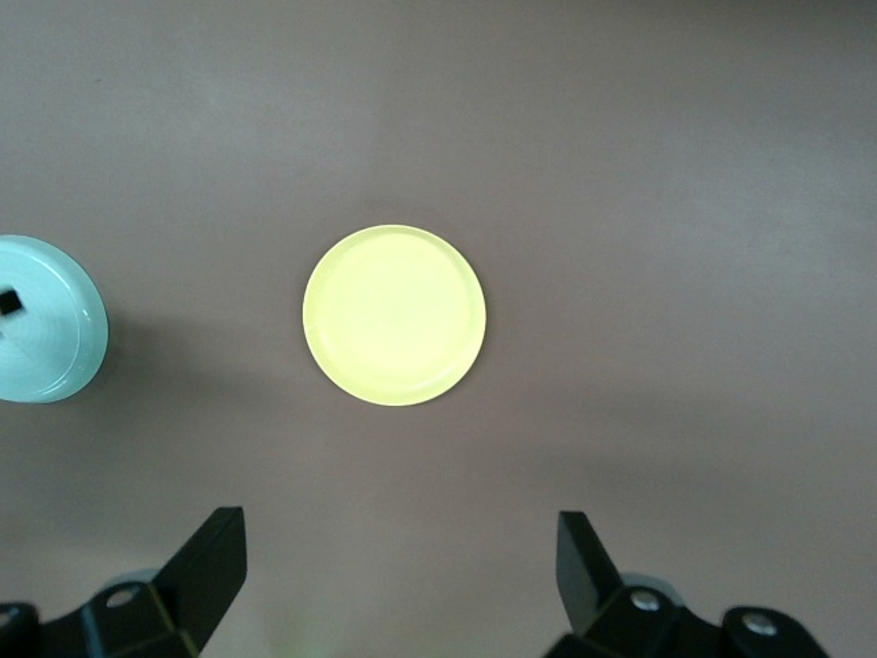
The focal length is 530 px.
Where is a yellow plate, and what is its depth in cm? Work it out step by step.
Pixel: (393, 314)
Edges: (329, 251), (458, 380)
Size in pixels = sqrt((458 - 329)^2 + (380 - 251)^2) = 182 px
Real size ≈ 18.6 cm
Depth = focal length * real size / size in pixels = 530 * 18.6 / 182 = 54.2 cm
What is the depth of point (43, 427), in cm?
59.3
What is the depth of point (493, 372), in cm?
56.4
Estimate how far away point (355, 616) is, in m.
0.62
